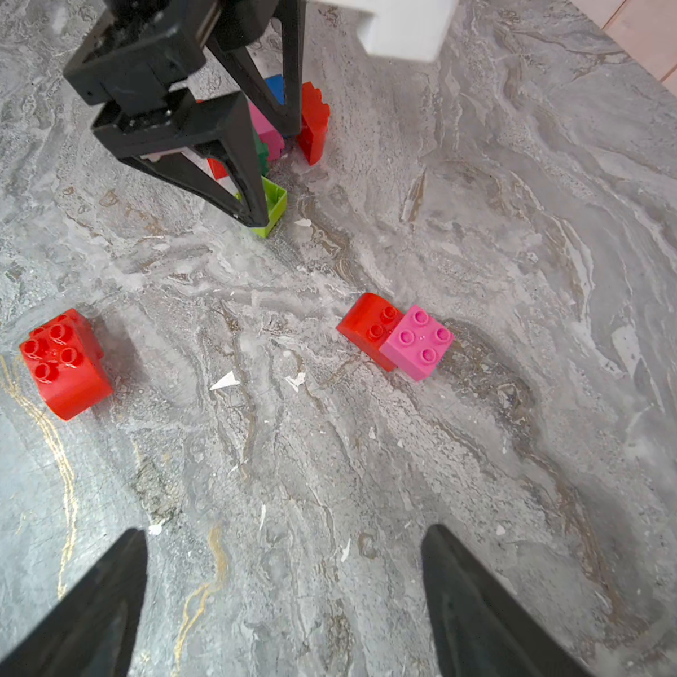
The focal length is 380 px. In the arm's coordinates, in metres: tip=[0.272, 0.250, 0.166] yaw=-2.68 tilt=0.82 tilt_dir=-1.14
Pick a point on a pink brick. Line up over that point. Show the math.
Pink brick: pixel (417, 344)
Where the gripper would land: (281, 511)
Offset right in the image ≈ 0.083 m
Offset up in the image ≈ 0.092 m
Image right, in the arm's axes = (cos(yaw), sin(yaw)) = (cos(-2.68), sin(-2.68)) = (-0.895, -0.445)
Image up, in the arm's axes = (-sin(yaw), cos(yaw)) = (0.445, -0.895)
Move = offset right · image right + offset up · image up = 0.083 · (-0.895, -0.445) + 0.092 · (0.445, -0.895) = (-0.033, -0.119) m
New position = tip + move = (0.272, 0.250) + (-0.033, -0.119) = (0.239, 0.131) m
Length of the move = √((-0.033)² + (-0.119)²) = 0.123 m
Already lined up (within 0.02 m)? 0.123 ≥ 0.02, so no
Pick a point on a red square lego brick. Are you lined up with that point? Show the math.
Red square lego brick: pixel (63, 354)
Where the gripper would land: (281, 511)
Offset right in the image ≈ -0.131 m
Offset up in the image ≈ 0.081 m
Image right, in the arm's axes = (cos(yaw), sin(yaw)) = (cos(-2.68), sin(-2.68)) = (-0.895, -0.445)
Image up, in the arm's axes = (-sin(yaw), cos(yaw)) = (0.445, -0.895)
Move = offset right · image right + offset up · image up = -0.131 · (-0.895, -0.445) + 0.081 · (0.445, -0.895) = (0.153, -0.014) m
New position = tip + move = (0.272, 0.250) + (0.153, -0.014) = (0.425, 0.236) m
Length of the move = √(0.153² + (-0.014)²) = 0.154 m
Lined up (within 0.02 m)? 0.154 ≥ 0.02, so no
